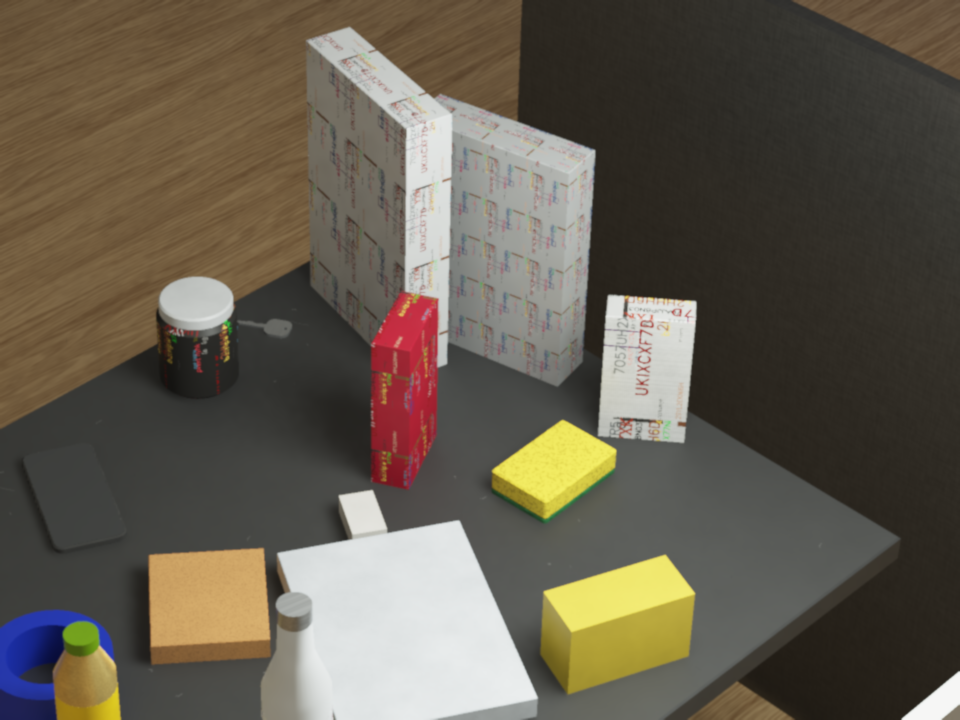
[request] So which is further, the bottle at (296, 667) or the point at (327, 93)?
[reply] point at (327, 93)
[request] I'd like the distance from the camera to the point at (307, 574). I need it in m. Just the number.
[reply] 2.48
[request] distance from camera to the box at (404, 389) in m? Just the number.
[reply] 2.54
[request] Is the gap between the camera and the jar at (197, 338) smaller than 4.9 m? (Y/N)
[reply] Y
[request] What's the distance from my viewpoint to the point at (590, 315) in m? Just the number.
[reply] 3.17
